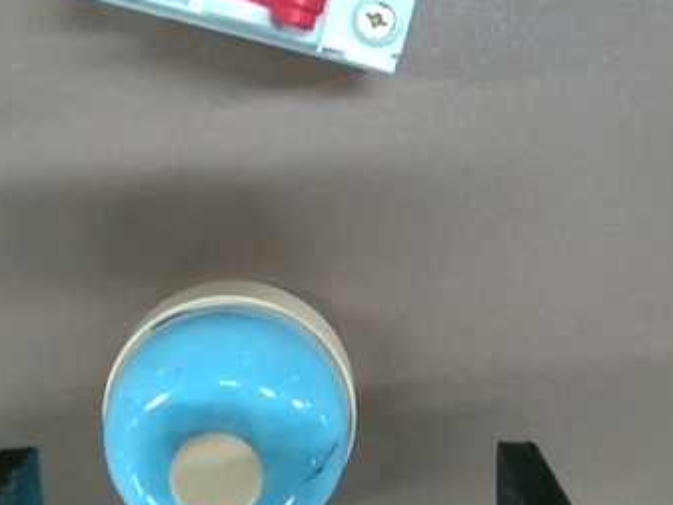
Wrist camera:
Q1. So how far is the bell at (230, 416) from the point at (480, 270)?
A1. 7.5 centimetres

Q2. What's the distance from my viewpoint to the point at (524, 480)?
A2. Somewhere near 13.6 centimetres.

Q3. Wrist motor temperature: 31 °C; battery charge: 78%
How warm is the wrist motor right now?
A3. 31 °C

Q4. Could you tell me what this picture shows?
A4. A glossy blue dome with a cream rim and a cream round centre sits on a greyish-brown surface, with part of a pale object with a red piece and a screw at the top and dark gripper tips at the bottom.

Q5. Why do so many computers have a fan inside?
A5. The fan moves air over the hot parts to keep them from overheating.

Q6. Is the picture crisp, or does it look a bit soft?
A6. A bit soft and grainy

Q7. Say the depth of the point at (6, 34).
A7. About 18.4 centimetres from the camera.

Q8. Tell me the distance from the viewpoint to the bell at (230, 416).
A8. Roughly 17.2 centimetres from the viewpoint.

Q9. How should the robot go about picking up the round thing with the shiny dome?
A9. Grip it gently around its cream-coloured rim, avoiding pressure on the glossy dome.

